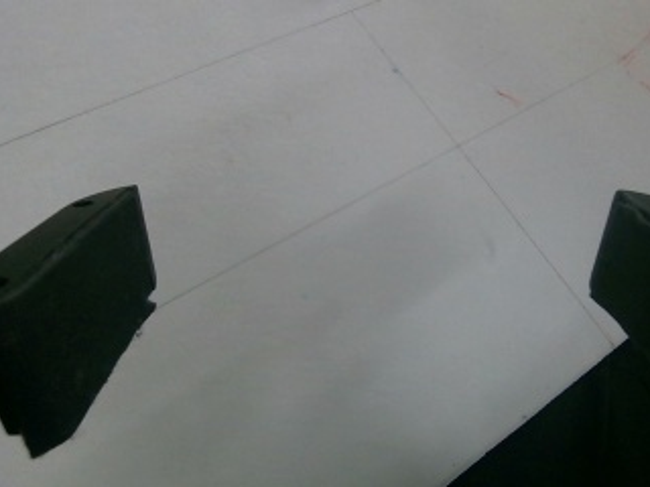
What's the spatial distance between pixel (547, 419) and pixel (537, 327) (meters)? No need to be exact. ~0.03 m
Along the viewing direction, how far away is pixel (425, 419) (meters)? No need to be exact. ~0.16 m
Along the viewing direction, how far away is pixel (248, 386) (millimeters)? ~155 mm
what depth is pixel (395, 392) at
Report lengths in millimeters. ~159 mm
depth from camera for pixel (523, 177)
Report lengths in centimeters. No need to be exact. ~20 cm
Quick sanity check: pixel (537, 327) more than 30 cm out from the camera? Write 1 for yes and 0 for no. 0
